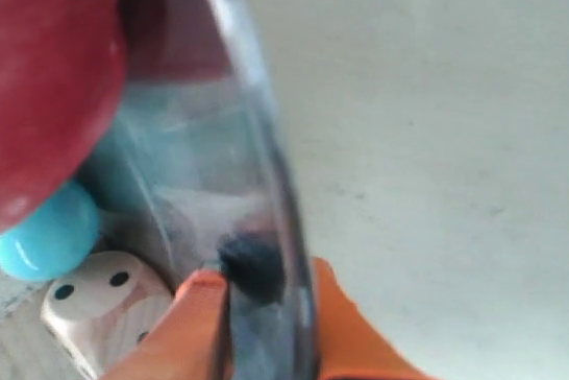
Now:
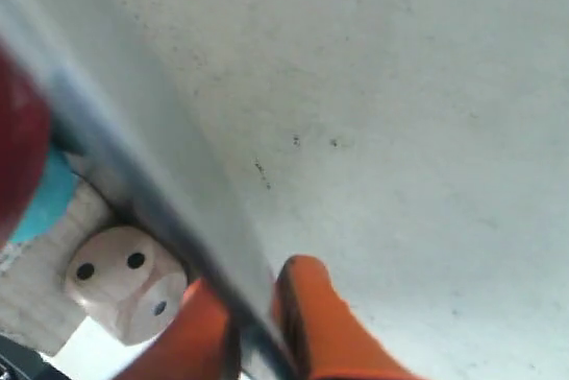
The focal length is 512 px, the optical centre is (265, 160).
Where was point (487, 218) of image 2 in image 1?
hidden
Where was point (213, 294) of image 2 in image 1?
on the gripper
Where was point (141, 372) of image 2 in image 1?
on the gripper
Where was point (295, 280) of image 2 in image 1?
on the gripper
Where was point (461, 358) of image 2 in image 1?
out of view
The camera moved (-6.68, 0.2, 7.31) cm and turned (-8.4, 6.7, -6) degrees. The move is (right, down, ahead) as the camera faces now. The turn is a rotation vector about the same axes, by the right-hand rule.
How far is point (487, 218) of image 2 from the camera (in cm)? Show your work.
Same point in image 1: hidden, so can't triangulate
Depth ≈ 14.3 cm
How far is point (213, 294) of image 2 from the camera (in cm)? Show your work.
Same point in image 1: it moves with the camera, so can't triangulate
Depth ≈ 9.6 cm
